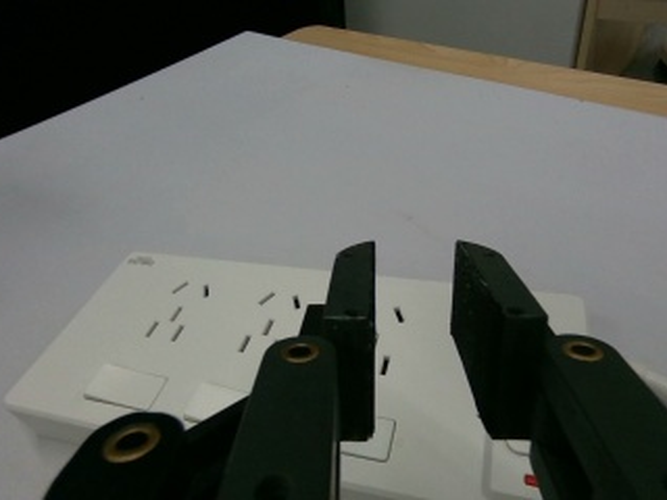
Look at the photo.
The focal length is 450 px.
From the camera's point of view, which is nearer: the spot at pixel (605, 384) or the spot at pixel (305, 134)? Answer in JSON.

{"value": "spot at pixel (605, 384)"}

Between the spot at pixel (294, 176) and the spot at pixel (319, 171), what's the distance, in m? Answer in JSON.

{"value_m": 0.017}

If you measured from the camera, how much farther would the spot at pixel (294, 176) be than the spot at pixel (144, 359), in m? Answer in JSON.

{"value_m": 0.122}

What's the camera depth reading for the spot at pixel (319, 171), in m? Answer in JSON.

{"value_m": 0.304}

